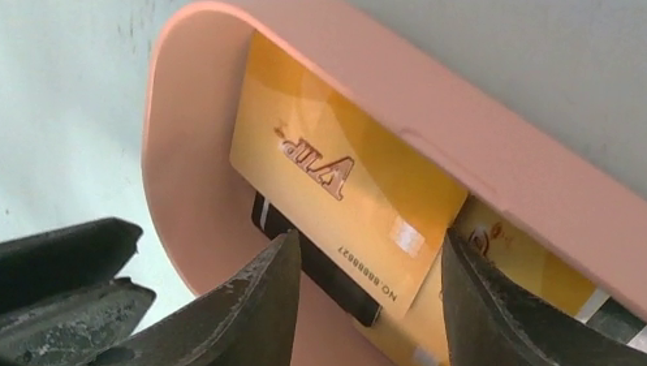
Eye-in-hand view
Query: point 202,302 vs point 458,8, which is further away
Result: point 458,8
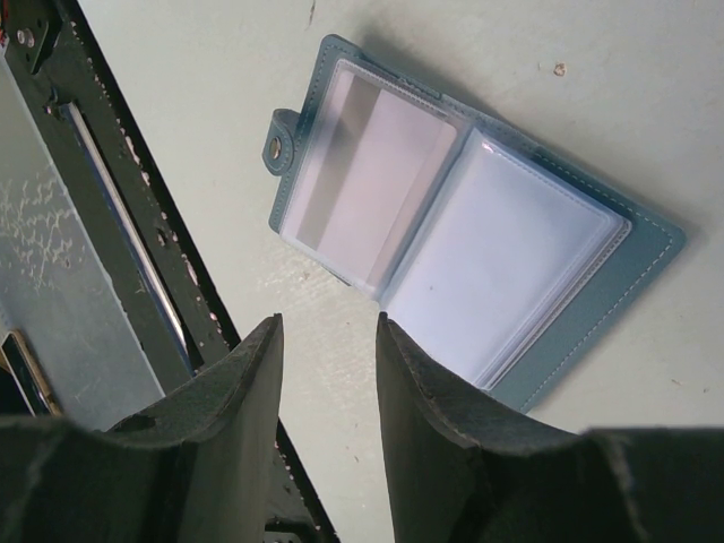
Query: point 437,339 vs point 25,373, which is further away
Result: point 25,373
